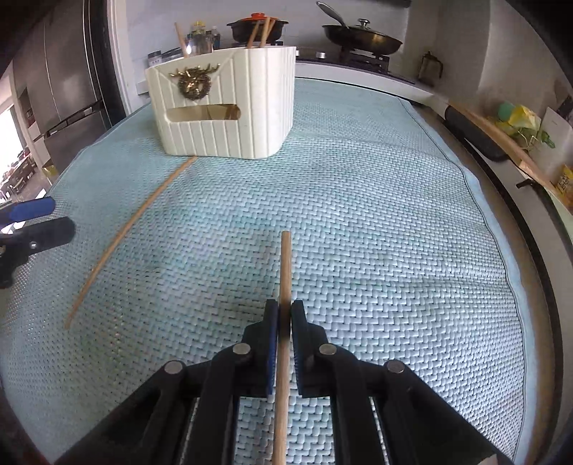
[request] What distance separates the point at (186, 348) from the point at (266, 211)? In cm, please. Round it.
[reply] ~12 centimeters.
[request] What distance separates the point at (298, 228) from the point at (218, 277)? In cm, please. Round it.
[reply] ~7 centimeters.
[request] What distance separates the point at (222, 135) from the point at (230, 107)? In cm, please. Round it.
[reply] ~3 centimeters.
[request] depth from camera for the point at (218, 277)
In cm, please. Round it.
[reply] ~14 centimeters.
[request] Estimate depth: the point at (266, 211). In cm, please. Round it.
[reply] ~18 centimeters.
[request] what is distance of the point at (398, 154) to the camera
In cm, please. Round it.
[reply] ~24 centimeters.
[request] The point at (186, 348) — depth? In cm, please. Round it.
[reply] ~11 centimeters.
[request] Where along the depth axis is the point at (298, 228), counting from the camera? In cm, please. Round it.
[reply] ~17 centimeters.
